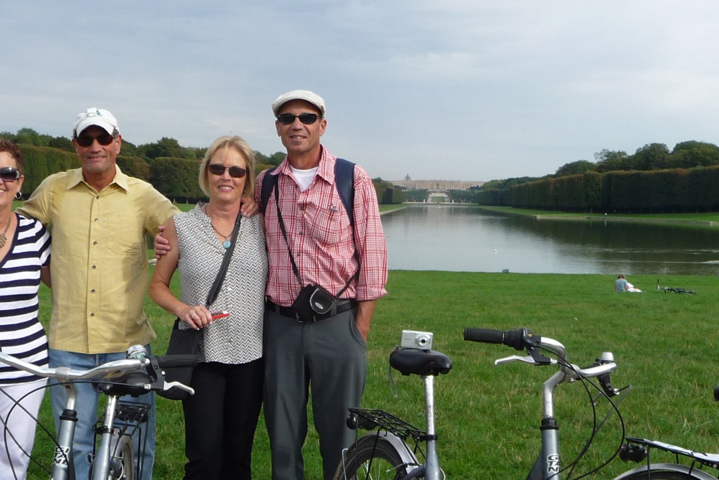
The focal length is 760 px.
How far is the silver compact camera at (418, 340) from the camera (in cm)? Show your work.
Edge pixels: (401, 338), (433, 341)
Real size ≈ 13.4 cm
Apparent size = sqrt((433 - 401)^2 + (341 - 338)^2) = 32 px
Distance = focal length * real size / apparent size = 760 * 13.4 / 32 = 318.2 cm
